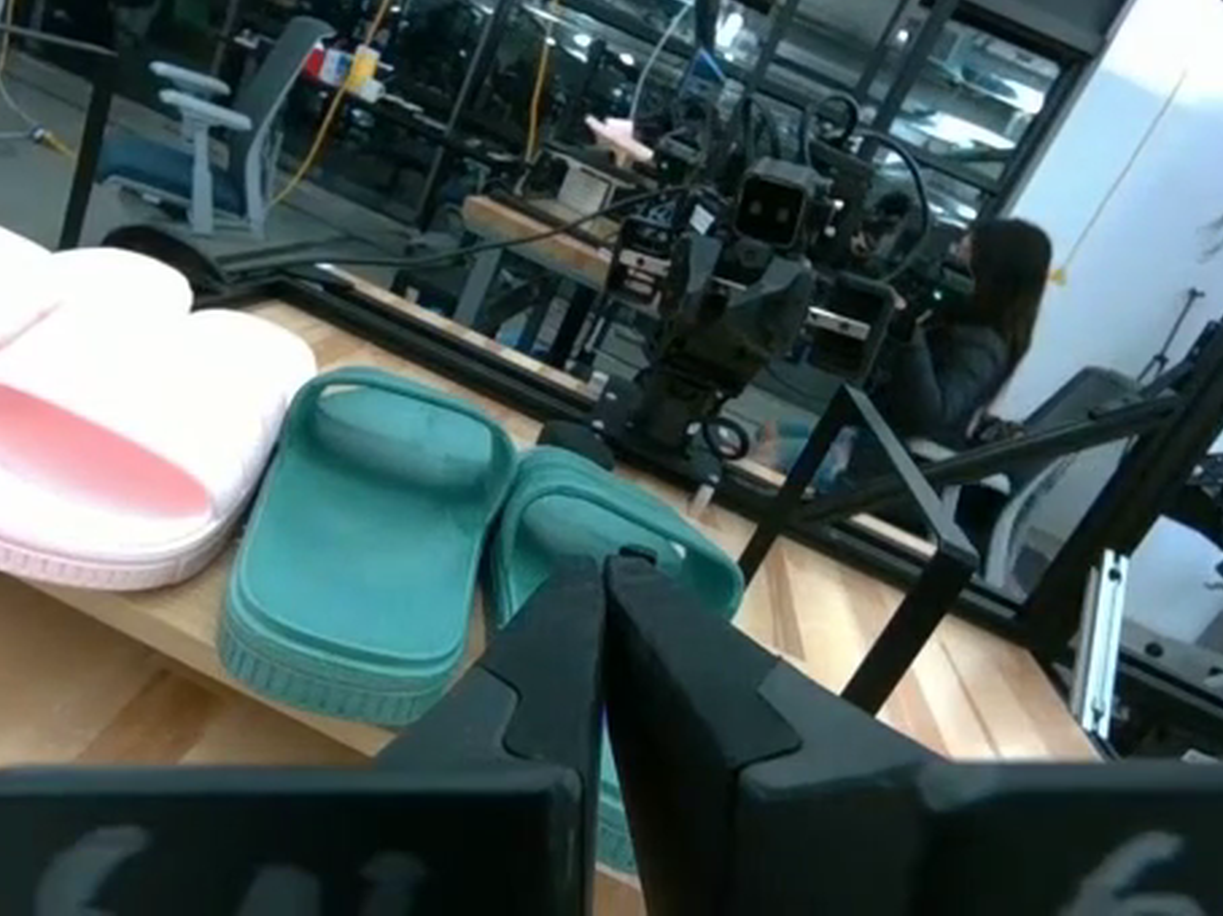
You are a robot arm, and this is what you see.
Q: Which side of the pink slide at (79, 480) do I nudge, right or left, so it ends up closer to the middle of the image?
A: left
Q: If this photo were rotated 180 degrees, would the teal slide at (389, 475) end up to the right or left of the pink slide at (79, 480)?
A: left
